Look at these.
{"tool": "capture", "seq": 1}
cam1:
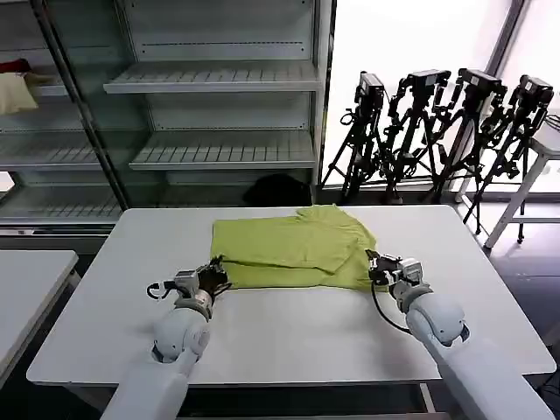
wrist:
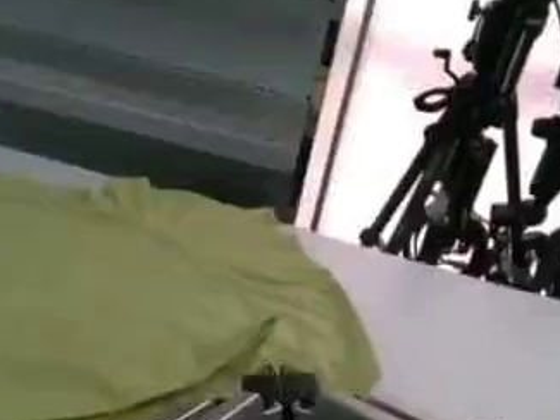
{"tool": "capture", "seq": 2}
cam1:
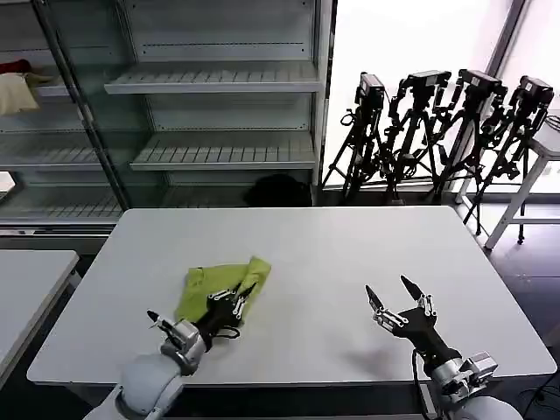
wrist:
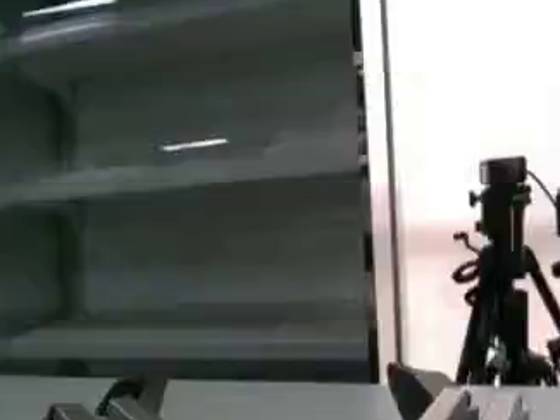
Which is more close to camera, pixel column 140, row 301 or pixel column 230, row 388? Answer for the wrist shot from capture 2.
pixel column 230, row 388

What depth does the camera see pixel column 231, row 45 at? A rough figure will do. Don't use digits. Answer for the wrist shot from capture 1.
one hundred twenty-four centimetres

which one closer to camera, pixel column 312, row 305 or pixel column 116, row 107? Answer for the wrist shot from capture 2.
pixel column 312, row 305

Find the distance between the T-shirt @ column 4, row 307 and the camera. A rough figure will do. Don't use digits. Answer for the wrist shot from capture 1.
thirty centimetres

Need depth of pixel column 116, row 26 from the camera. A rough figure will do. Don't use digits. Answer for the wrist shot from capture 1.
one hundred twenty-seven centimetres

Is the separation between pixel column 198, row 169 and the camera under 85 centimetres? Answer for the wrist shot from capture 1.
no

